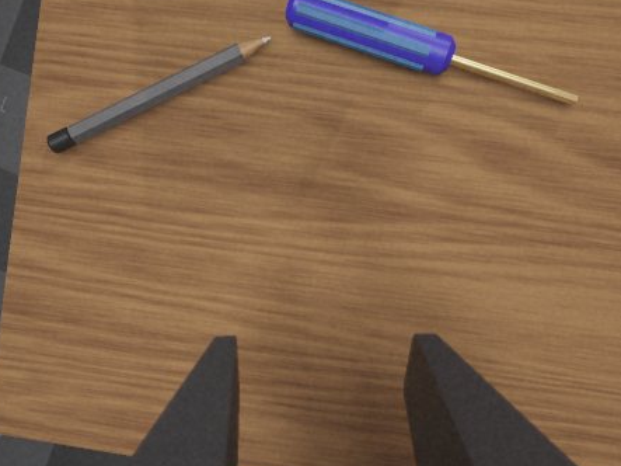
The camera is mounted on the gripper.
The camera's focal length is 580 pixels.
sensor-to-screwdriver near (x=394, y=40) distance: 10 inches.
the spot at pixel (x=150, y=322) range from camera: 10 inches.
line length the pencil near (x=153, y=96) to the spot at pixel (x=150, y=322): 4 inches.
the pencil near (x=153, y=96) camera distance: 10 inches.
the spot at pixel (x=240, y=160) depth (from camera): 10 inches.
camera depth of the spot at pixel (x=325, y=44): 10 inches.
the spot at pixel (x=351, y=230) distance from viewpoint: 10 inches.
